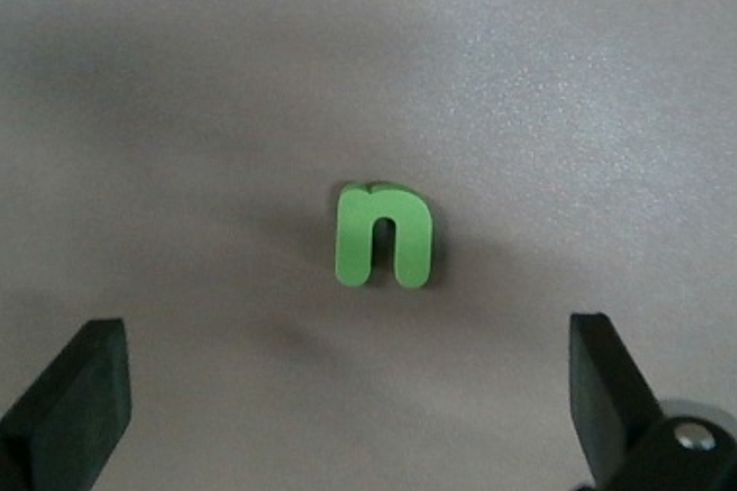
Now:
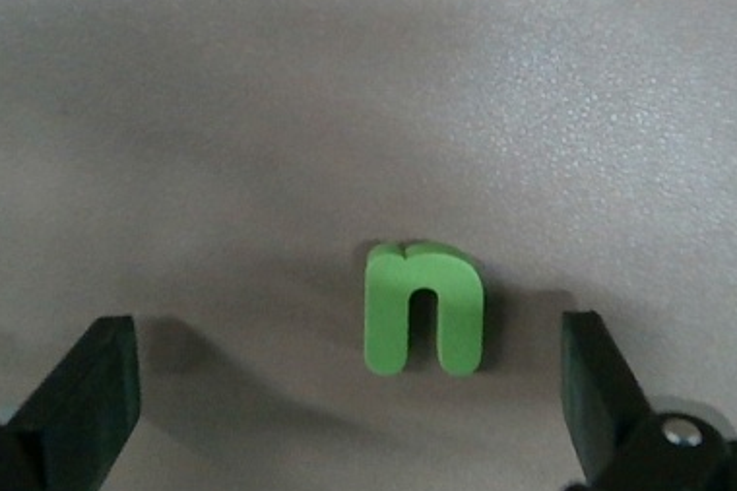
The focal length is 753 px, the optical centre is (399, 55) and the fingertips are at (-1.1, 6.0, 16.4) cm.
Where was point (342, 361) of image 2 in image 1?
[317, 277]
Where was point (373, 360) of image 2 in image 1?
[342, 273]
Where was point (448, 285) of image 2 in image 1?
[405, 215]
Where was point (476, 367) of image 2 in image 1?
[425, 282]
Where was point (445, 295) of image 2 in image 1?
[401, 224]
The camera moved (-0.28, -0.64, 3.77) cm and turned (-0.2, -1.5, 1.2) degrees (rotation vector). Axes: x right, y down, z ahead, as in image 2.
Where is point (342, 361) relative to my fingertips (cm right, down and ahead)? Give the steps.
Same point in image 1: (317, 277)
Lens distortion: small
Without the rotation = (317, 277) rotated by (0.2, 1.5, -1.2) degrees = (342, 275)
Parallax in y = 275 − 361 = -86 px
Pixels from centre = 275 − 55 = 220 px
Depth = (focal length × move down − pixels from centre × move ahead) / parallax = (753 × (-0.64) − 220 × 3.77) / (-86) = (-481.92 − 829.4) / (-86) = -1311.32 / (-86) = 15.2 cm
Right of the camera = (x − centre x) × depth / focal length = (342 − 399) × 15.2 / 753 = -1.2 cm
Down from the camera = (y − centre y) × depth / focal length = (361 − 55) × 15.2 / 753 = 6.2 cm
Offset = (right, down, depth) − fingertips = (-1.2, 6.2, 15.2) − (-1.1, 6.0, 16.4) = (-0.1, 0.2, -1.2) cm
Between the fingers? yes
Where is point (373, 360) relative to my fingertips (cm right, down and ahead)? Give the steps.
Same point in image 1: (342, 273)
Lens distortion: small
Without the rotation = (342, 273) rotated by (0.2, 1.5, -1.2) degrees = (366, 271)
Parallax in y = 271 − 360 = -89 px
Pixels from centre = 271 − 55 = 216 px
Depth = (focal length × move down − pixels from centre × move ahead) / parallax = (753 × (-0.64) − 216 × 3.77) / (-89) = (-481.92 − 814.32) / (-89) = -1296.24 / (-89) = 14.6 cm
Right of the camera = (x − centre x) × depth / focal length = (373 − 399) × 14.6 / 753 = -0.5 cm
Down from the camera = (y − centre y) × depth / focal length = (360 − 55) × 14.6 / 753 = 5.9 cm
Offset = (right, down, depth) − fingertips = (-0.5, 5.9, 14.6) − (-1.1, 6.0, 16.4) = (0.6, -0.1, -1.8) cm
Between the fingers? yes
